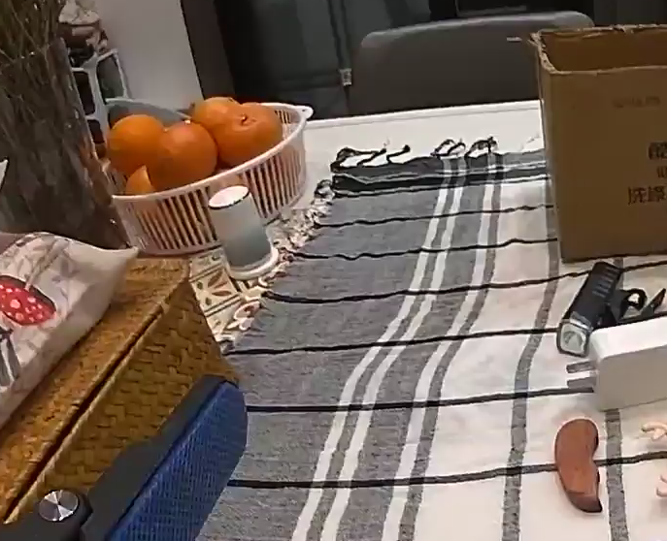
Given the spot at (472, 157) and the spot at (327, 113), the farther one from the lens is the spot at (327, 113).
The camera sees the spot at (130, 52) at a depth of 1881 millimeters.
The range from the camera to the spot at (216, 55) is 1856 millimeters.
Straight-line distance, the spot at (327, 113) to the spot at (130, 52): 732 millimeters.
